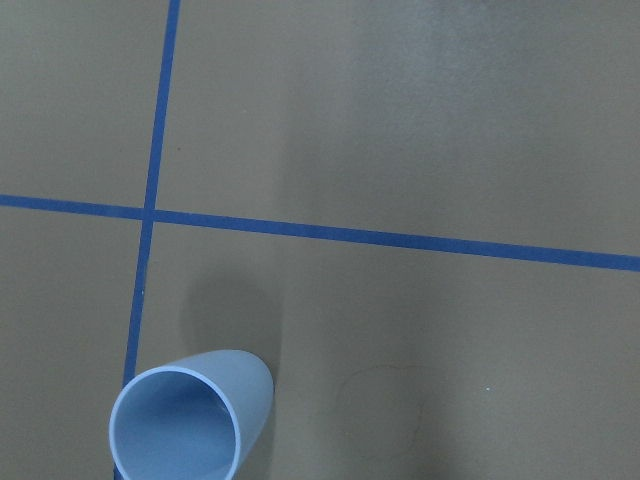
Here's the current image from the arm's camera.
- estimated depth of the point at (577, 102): 32.3 centimeters
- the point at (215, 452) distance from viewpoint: 32.2 centimeters
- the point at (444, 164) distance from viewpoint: 33.9 centimeters
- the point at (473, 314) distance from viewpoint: 33.1 centimeters
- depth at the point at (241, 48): 37.3 centimeters
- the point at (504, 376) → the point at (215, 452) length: 21.0 centimeters
